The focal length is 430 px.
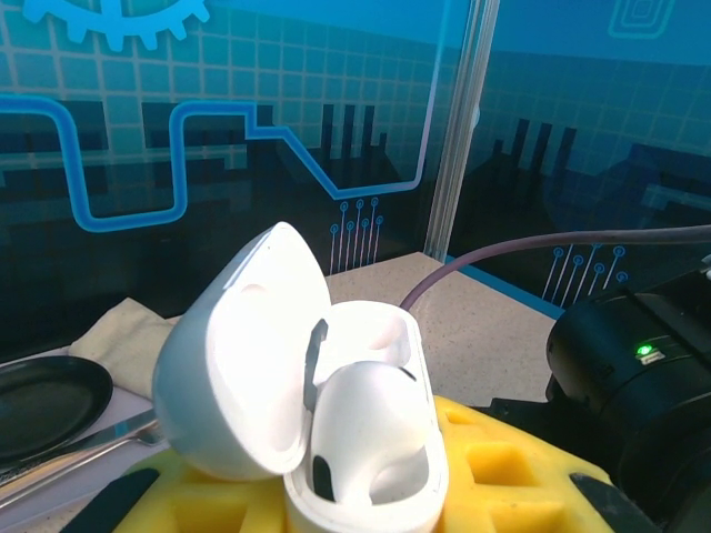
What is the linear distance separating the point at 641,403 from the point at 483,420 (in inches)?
3.60

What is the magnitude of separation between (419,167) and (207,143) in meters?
0.433

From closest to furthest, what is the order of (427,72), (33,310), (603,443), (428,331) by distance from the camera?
(603,443) < (33,310) < (428,331) < (427,72)

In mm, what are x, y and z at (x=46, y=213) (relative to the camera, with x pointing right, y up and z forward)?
(-344, 58, 476)

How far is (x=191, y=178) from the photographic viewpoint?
568 millimetres

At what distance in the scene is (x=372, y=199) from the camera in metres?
0.804

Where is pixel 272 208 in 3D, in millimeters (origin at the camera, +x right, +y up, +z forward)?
(-128, 89, 669)

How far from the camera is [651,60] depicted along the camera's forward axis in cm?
61.2

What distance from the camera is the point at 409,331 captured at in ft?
0.293

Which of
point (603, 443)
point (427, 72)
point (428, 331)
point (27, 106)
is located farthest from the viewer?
point (427, 72)

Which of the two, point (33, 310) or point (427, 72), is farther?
point (427, 72)

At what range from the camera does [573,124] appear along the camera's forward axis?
0.708m

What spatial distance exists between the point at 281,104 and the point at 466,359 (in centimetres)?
44.3

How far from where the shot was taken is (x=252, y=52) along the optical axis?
1.832ft

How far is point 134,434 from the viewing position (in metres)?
0.414

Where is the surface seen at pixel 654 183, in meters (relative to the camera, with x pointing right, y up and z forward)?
(0.447, 0.123, 0.639)

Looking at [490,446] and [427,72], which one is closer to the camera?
[490,446]

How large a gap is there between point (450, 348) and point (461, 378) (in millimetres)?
64

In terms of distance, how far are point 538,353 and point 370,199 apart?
0.386 m

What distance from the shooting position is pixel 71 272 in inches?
20.29

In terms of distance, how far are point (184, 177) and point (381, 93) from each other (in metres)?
0.355

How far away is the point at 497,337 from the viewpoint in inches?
26.07

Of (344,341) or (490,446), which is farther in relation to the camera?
(344,341)
